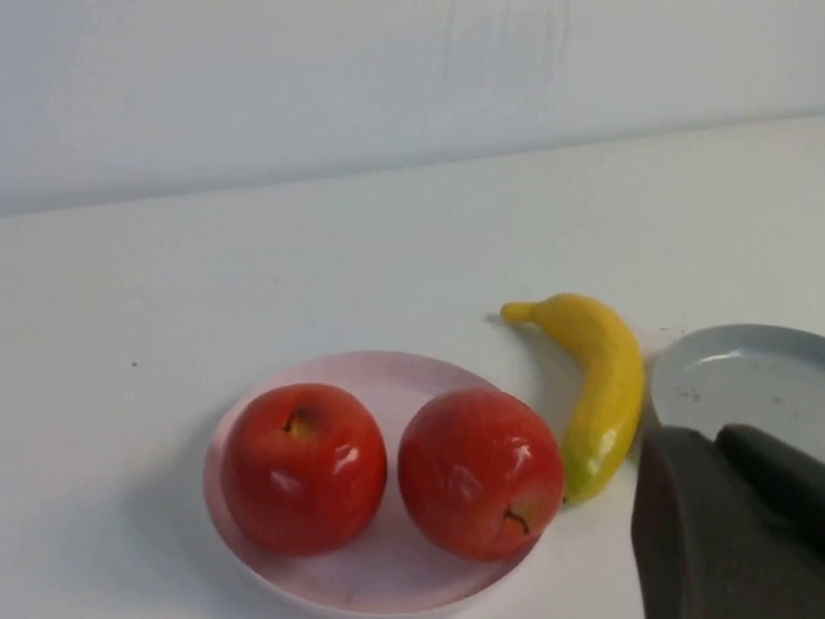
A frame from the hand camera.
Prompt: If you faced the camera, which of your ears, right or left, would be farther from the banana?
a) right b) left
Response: a) right

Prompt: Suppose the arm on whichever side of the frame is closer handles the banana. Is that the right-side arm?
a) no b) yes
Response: b) yes

